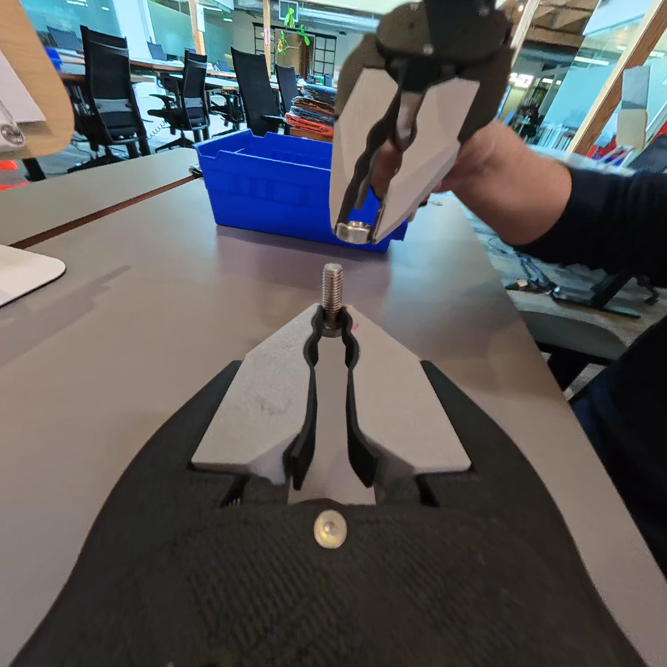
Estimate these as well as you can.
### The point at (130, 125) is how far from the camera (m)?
2.442 m

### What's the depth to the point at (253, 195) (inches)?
15.2 in

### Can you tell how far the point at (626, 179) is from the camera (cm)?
29.4 cm

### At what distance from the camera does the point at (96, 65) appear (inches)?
77.7 in

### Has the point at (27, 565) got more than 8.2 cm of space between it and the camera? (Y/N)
Y

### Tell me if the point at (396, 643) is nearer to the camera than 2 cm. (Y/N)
N

